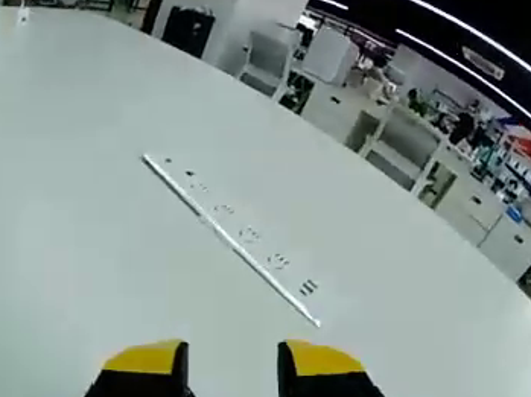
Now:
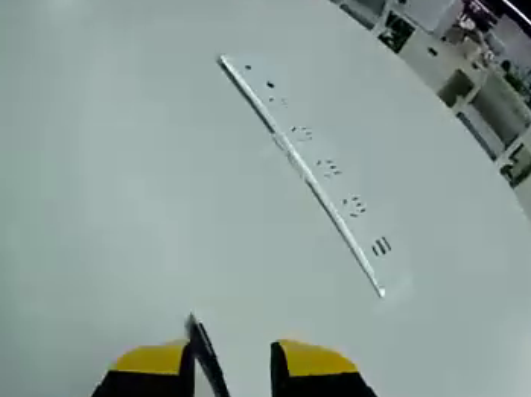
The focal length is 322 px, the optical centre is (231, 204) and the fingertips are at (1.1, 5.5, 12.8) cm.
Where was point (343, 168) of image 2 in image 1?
[262, 231]
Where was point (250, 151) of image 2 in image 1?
[182, 234]
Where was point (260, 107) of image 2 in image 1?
[185, 195]
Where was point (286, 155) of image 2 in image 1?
[213, 232]
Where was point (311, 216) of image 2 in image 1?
[239, 276]
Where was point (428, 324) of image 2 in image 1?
[367, 339]
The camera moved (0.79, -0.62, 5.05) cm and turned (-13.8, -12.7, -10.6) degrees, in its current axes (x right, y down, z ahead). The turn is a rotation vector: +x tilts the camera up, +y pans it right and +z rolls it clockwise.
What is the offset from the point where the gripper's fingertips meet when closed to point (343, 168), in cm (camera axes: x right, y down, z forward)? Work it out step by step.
Same point in image 1: (262, 231)
Lens distortion: small
Corrected for the turn = (262, 231) rotated by (13.8, 12.7, 10.6) degrees = (339, 165)
Parallax in x = 339 - 343 = -4 px, too small to triangulate
Depth ~ 29.9 cm
Right of the camera ~ 10.8 cm
Down from the camera ~ -3.6 cm
Offset = (right, down, depth) - fingertips = (10.8, -3.6, 29.9) - (1.1, 5.5, 12.8) = (9.7, -9.1, 17.1) cm
Is that point where the fingertips would close? no
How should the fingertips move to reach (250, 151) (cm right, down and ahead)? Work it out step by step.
Same point in image 1: (182, 234)
Lens distortion: small
Corrected for the turn = (182, 234) rotated by (13.8, 12.7, 10.6) degrees = (256, 153)
Parallax in x = 256 - 250 = 6 px, too small to triangulate
Depth ~ 26.5 cm
Right of the camera = (x - centre x) * depth / focal length = (250 - 231) * 26.5 / 322 = 1.6 cm
Down from the camera = (y - centre y) * depth / focal length = (151 - 204) * 26.5 / 322 = -4.4 cm
Offset = (right, down, depth) - fingertips = (1.6, -4.4, 26.5) - (1.1, 5.5, 12.8) = (0.5, -9.9, 13.7) cm
Is that point where the fingertips would close? no
